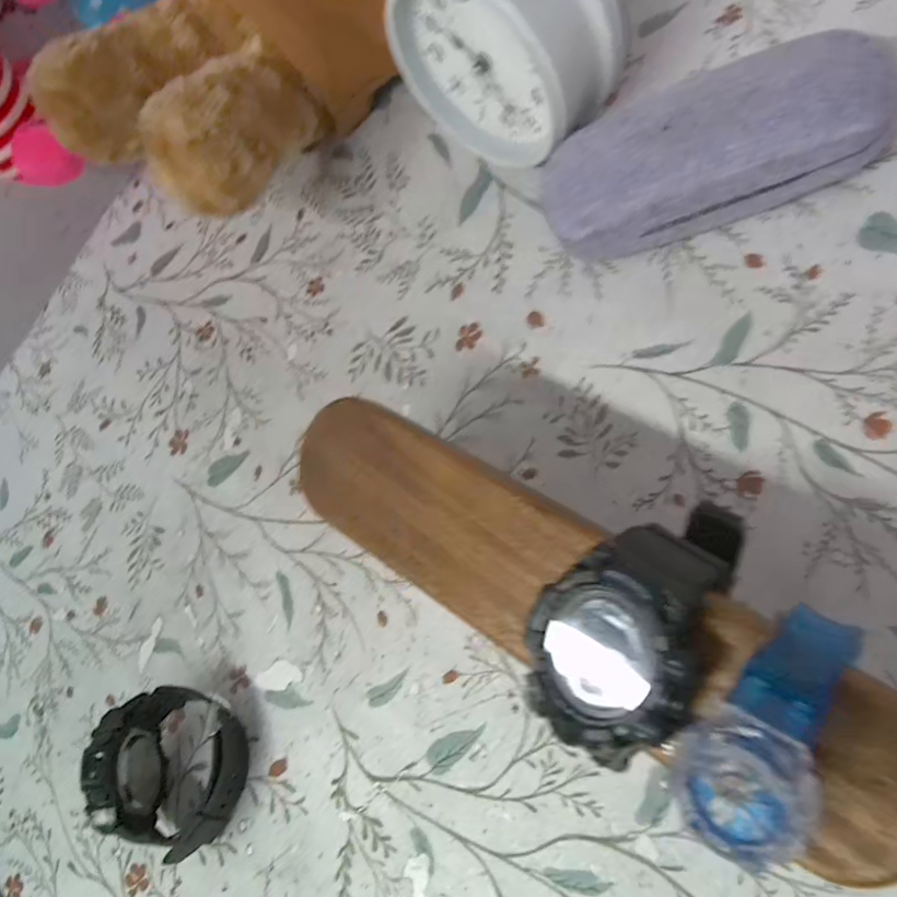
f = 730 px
[request] To reach the chunky black watch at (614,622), which way would the brown wooden stand at (468,536) need to slide across the image, right or left?
[reply] right
[request] Would a finger opening of 3 centimeters be wide enough for the chunky black watch? Reply YES or NO.
[reply] NO
